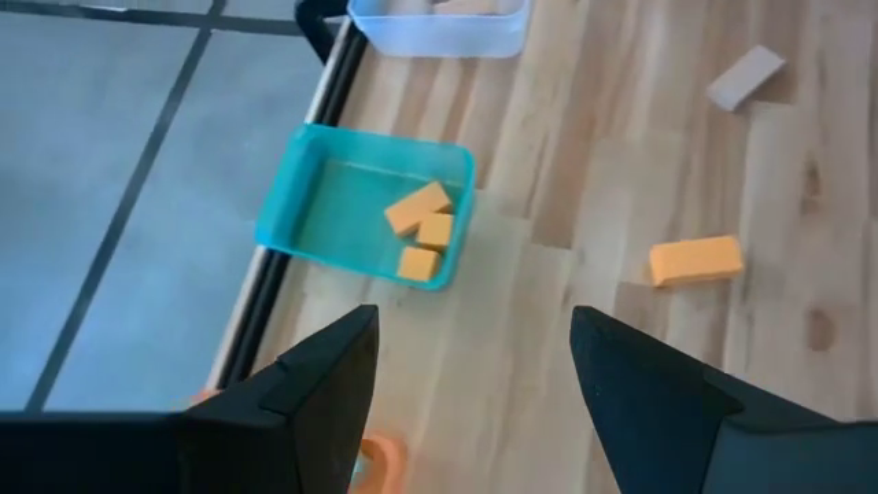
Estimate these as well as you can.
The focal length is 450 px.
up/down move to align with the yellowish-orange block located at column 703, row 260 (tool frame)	down: 0.070m
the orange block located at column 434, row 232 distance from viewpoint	0.406m
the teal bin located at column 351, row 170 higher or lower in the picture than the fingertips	higher
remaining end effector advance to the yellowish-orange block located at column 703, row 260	0.230m
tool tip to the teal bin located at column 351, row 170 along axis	0.378m
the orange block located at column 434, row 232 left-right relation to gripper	left
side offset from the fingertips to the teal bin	left: 0.108m
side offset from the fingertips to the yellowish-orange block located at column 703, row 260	right: 0.195m
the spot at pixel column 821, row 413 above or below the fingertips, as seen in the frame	below
